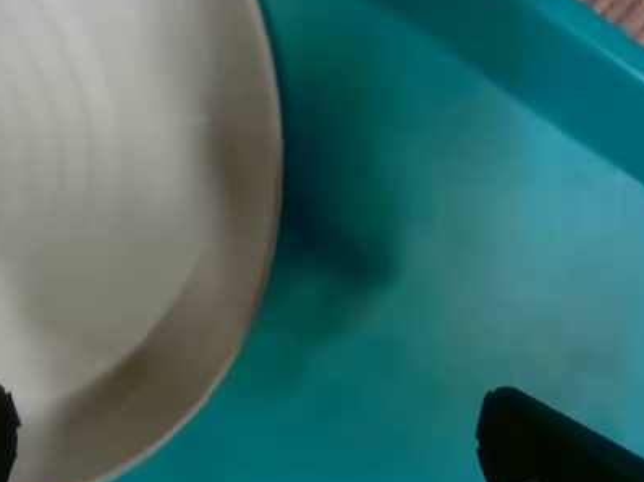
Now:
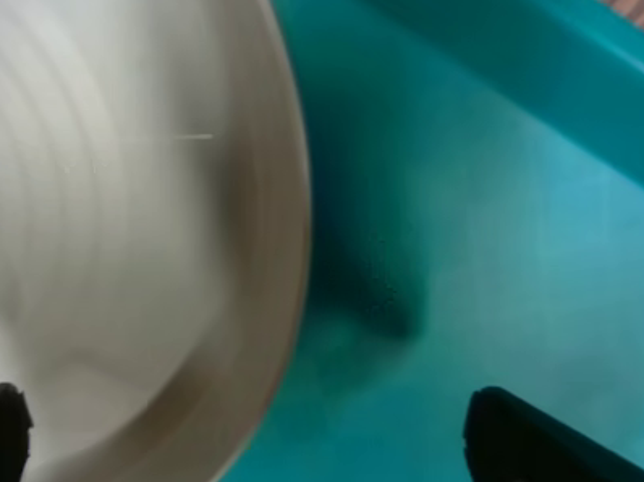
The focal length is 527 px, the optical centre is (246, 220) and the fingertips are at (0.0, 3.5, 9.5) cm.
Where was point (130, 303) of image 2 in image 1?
[121, 260]
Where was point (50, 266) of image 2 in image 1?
[51, 229]
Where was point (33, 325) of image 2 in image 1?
[34, 279]
